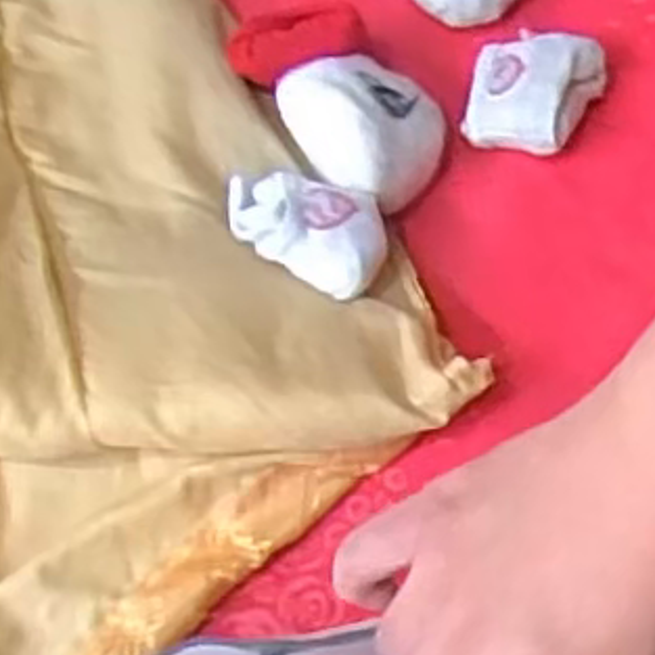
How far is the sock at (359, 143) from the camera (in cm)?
65.0
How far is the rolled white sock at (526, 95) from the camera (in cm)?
67.4
